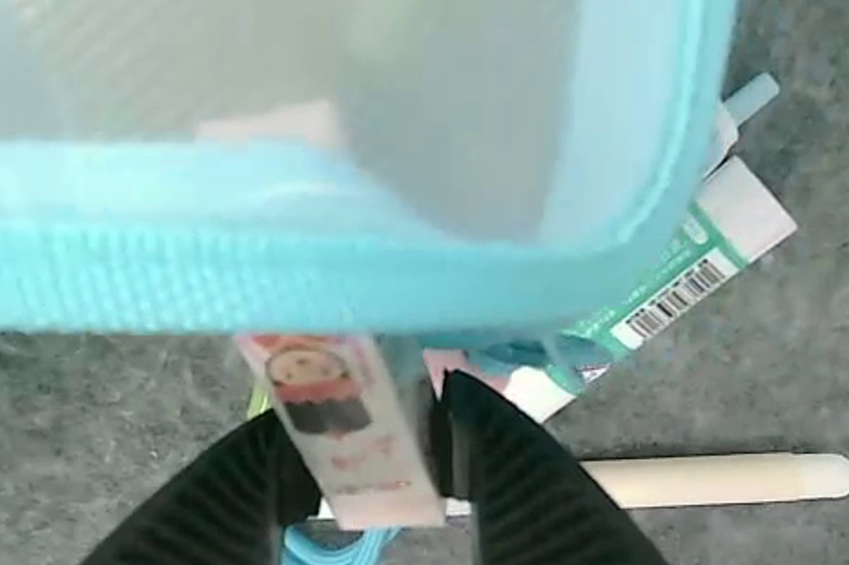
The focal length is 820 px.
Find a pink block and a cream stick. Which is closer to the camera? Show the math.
Pink block: at (336, 423), depth ≈ 11.0 cm
Cream stick: at (716, 478), depth ≈ 20.8 cm
Depths: 11.0 < 20.8
Answer: pink block
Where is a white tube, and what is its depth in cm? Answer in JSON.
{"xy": [698, 256], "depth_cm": 16.7}
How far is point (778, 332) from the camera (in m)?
0.194
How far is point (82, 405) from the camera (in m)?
0.209
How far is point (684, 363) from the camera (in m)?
0.198
